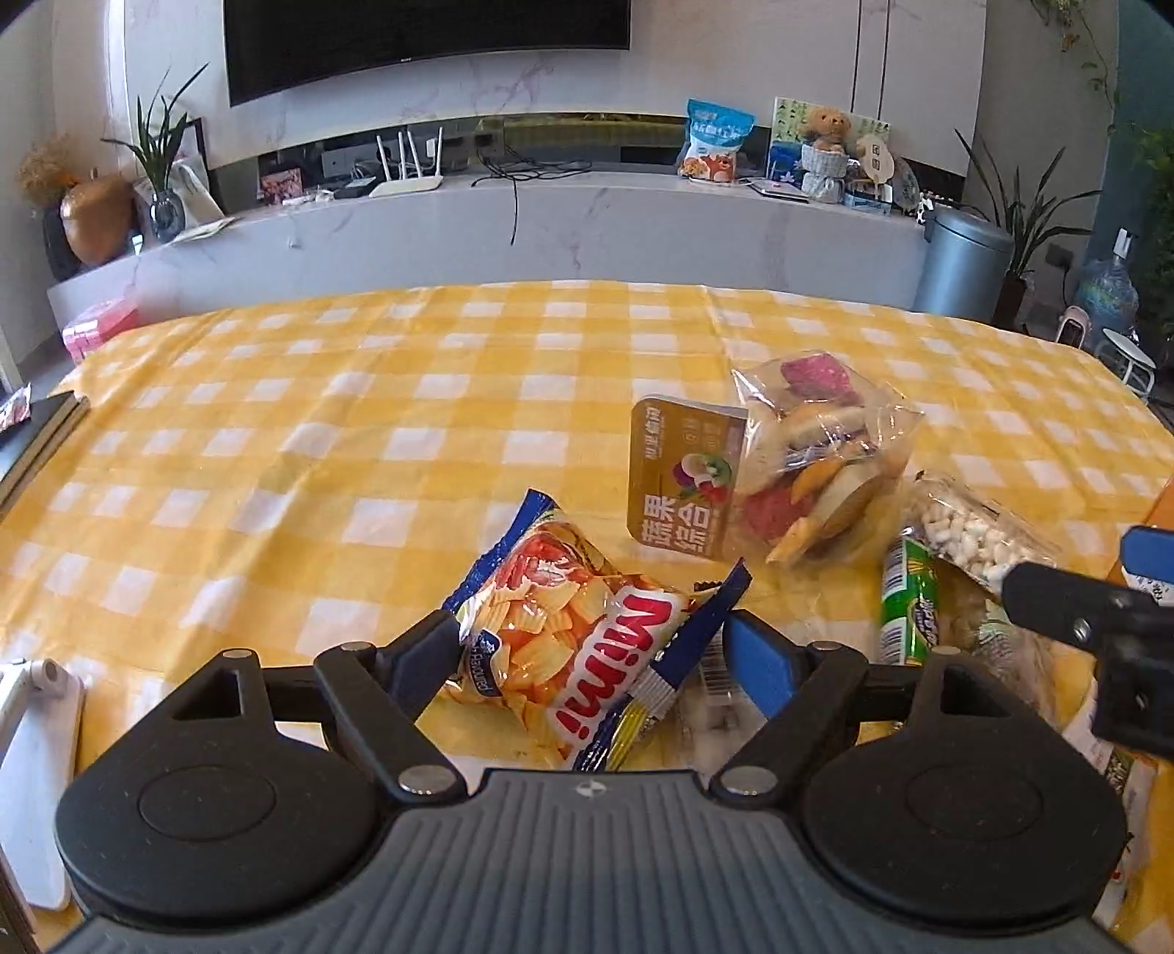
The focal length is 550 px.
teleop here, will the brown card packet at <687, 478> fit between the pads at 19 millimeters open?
No
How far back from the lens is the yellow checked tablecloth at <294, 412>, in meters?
It's 0.293 meters away.
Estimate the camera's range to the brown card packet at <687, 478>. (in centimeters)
It's about 19.3 centimeters away.
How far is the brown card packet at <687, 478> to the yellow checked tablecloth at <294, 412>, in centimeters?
They're about 23.8 centimeters apart.
